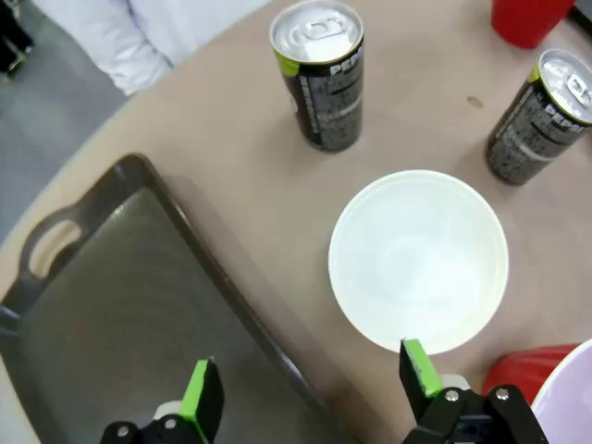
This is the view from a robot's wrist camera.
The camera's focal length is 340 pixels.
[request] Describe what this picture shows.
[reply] A gripper with green-tipped fingers is held over a beige table with a dark tray, a round white dish, two drink cans and some red cups.
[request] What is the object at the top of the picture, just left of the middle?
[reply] It is a black and silver drink can with a bit of lime green near its top.
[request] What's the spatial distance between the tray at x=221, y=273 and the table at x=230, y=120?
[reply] 13.2cm
